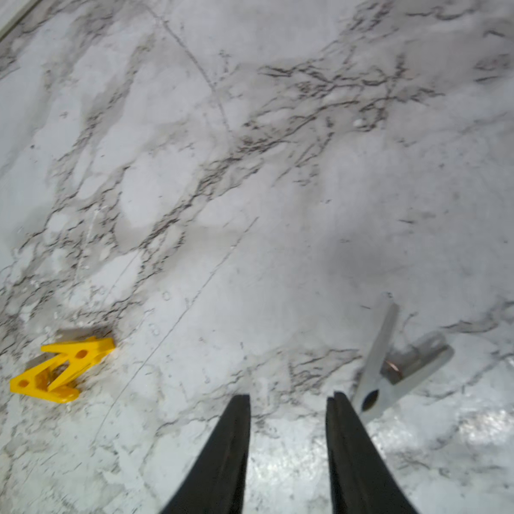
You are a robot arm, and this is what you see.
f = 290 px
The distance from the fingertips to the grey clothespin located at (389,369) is 61mm.
